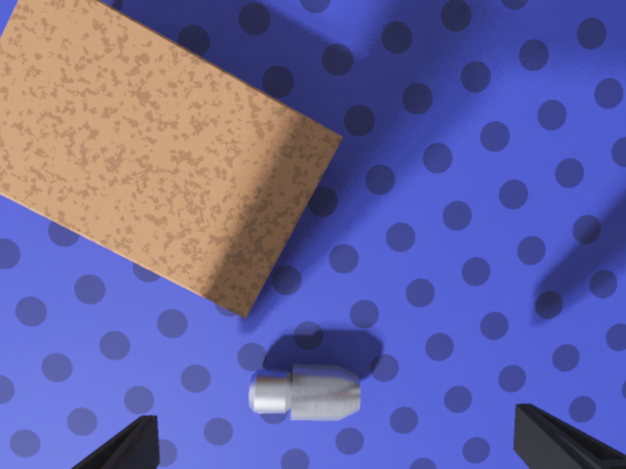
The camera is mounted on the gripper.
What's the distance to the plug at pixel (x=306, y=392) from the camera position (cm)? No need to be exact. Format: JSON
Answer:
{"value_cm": 11}
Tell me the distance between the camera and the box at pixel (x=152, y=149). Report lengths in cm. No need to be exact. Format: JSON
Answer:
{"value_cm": 9}
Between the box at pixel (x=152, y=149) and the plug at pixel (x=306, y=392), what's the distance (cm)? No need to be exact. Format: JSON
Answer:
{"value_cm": 9}
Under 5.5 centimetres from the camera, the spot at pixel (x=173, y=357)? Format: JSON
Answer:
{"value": false}
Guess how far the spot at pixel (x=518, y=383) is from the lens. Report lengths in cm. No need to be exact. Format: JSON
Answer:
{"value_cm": 13}
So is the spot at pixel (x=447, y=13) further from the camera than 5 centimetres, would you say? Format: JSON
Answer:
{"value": true}
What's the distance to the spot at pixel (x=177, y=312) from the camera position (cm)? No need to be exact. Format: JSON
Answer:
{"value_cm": 12}
